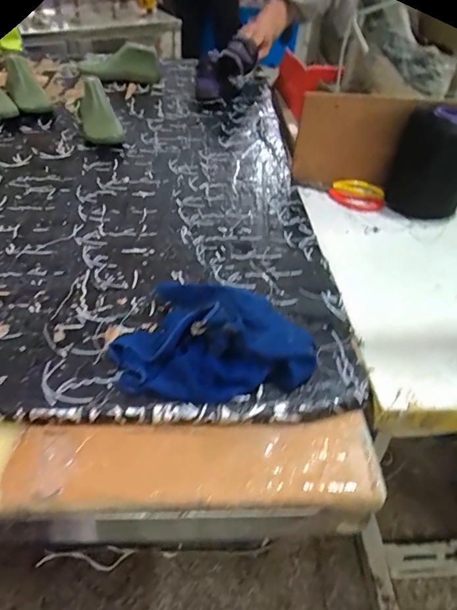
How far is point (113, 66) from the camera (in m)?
1.06
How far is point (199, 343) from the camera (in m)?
0.44
